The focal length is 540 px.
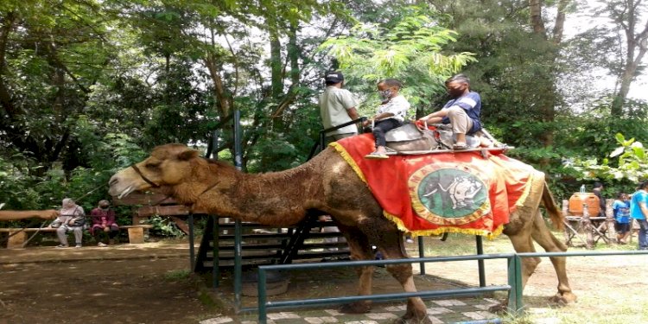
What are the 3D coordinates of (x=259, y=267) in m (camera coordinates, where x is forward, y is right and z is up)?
(4.27, -0.51, -0.83)

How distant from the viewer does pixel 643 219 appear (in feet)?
40.1

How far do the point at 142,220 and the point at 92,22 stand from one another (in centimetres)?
648

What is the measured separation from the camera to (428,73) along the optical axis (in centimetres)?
1247

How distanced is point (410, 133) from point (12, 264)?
927 cm

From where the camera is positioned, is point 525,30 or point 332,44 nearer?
point 332,44

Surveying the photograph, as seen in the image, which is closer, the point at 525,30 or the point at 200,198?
the point at 200,198

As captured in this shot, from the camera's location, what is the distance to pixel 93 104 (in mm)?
18562

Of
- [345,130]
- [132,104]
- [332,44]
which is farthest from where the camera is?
[132,104]

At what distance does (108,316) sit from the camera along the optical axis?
6758mm

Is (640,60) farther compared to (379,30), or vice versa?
(640,60)

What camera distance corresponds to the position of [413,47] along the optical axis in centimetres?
1140

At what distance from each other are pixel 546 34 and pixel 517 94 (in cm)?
317

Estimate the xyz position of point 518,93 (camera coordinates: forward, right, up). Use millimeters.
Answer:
(18766, 6749, 2364)

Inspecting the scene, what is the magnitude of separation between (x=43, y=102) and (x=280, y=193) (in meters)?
15.6

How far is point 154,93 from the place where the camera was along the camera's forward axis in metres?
18.6

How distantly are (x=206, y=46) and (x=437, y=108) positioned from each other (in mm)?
9280

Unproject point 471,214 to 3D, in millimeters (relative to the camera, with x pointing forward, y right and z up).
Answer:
(5867, 1595, -571)

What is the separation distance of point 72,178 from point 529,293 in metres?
14.5

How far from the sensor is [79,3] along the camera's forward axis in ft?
34.3

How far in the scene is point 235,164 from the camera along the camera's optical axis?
6383mm

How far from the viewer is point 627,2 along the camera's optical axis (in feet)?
65.2

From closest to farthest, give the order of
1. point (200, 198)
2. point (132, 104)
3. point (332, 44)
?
point (200, 198) → point (332, 44) → point (132, 104)
